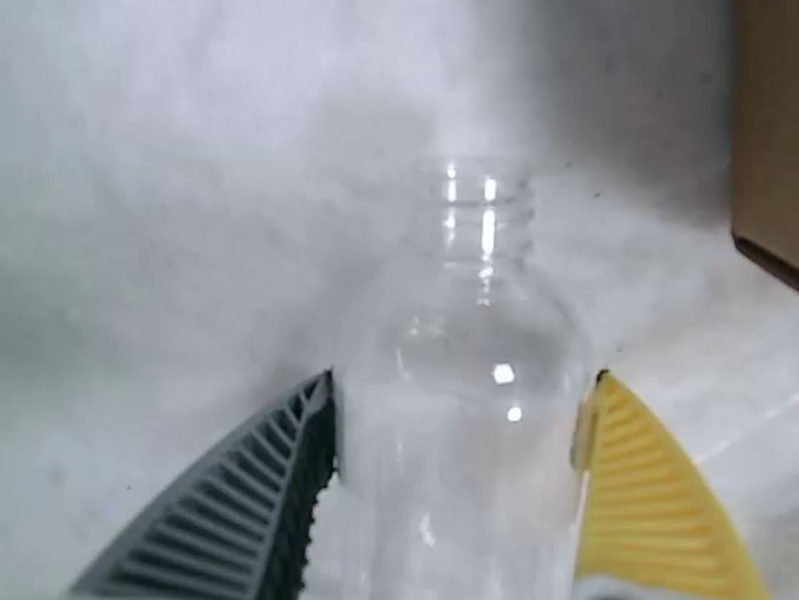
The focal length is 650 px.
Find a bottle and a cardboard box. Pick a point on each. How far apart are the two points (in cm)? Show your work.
Bottle: pixel (462, 369), depth: about 11.2 cm
Cardboard box: pixel (789, 157), depth: about 9.4 cm
Difference across the image: about 5.6 cm
Depth difference = 11.2 - 9.4 = 1.8 cm
Straight-line distance = sqrt(difference across the image^2 + depth difference^2) = sqrt(5.6^2 + 1.8^2) = 5.9 cm
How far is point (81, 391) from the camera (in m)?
0.13
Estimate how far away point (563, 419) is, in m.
0.11
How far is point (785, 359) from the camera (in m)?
0.13
